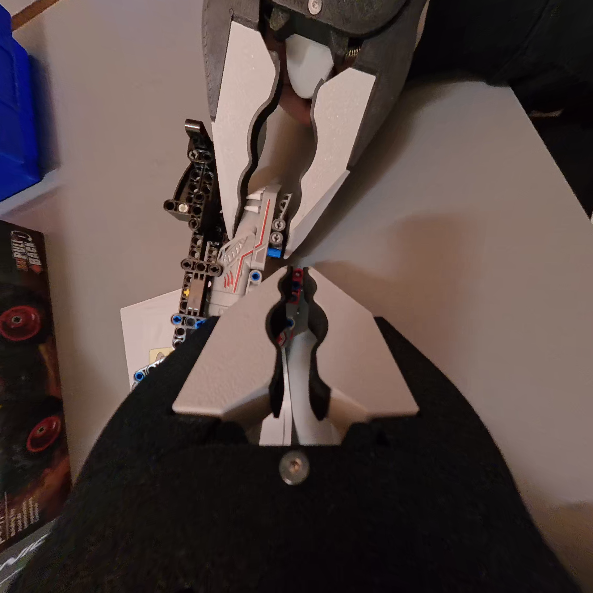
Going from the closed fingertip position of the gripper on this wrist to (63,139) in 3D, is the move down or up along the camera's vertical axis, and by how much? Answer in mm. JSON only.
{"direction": "up", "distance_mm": 159}

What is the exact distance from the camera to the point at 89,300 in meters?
0.238

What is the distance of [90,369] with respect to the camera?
228mm

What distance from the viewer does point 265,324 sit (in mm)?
93

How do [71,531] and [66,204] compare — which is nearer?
[71,531]

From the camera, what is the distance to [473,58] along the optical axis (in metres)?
0.168

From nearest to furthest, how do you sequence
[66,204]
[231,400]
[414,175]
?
[231,400] < [414,175] < [66,204]

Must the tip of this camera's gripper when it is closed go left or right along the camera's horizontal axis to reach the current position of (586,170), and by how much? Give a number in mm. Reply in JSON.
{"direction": "right", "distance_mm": 238}

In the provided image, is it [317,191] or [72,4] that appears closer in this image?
[317,191]

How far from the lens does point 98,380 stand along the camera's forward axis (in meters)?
0.224

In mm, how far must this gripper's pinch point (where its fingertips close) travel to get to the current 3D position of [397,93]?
102

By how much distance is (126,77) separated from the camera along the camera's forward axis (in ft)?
0.873

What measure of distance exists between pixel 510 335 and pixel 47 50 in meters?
0.563

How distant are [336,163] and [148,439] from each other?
0.141 m

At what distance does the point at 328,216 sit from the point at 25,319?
0.282 m

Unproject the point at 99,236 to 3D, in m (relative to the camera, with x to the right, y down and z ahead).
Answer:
(-0.195, -0.059, 0.246)

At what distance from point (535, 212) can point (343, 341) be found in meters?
0.179

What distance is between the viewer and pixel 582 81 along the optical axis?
162 millimetres

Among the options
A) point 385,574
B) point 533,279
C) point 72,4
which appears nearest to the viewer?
point 385,574

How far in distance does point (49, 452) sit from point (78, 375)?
0.061 m

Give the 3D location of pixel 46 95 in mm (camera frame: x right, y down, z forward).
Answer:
(-293, -235, 291)

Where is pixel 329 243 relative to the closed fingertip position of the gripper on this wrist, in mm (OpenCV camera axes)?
(26, -27, 42)

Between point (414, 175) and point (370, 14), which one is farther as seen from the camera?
point (414, 175)

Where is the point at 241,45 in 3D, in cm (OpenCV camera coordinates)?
(-2.6, -11.7, 11.5)

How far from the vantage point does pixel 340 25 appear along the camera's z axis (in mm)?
107

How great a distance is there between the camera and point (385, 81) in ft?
0.386

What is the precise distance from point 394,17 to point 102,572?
190 millimetres
